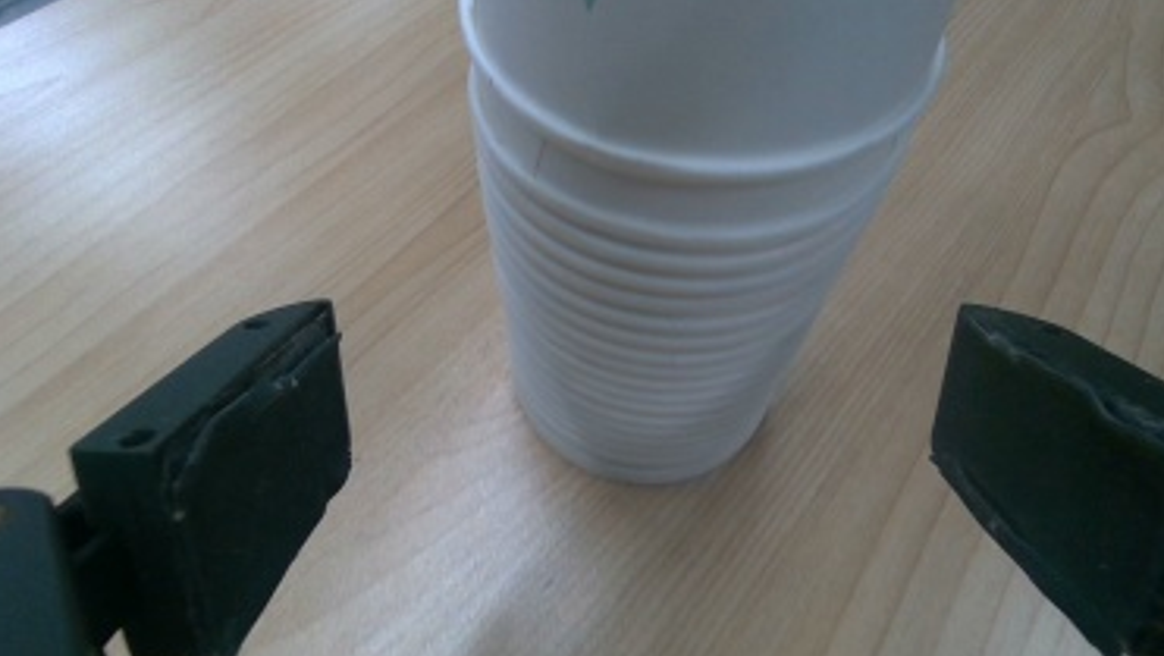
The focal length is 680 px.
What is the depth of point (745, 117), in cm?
8.2
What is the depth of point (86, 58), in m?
0.262
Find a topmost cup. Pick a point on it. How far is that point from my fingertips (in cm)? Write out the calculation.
Where the fingertips would meet: at (660, 354), depth ~ 11.2 cm
Topmost cup: at (694, 64), depth ~ 7.7 cm
Forward = object depth - fingertip depth = 7.7 - 11.2 = -3.5 cm
Right of the fingertips ~ 0.1 cm
Down from the fingertips ~ -3.3 cm
Distance = sqrt(forward**2 + right**2 + down**2) = sqrt((-3.5)**2 + 0.1**2 + (-3.3)**2) = 4.8 cm
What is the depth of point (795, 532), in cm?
17.1
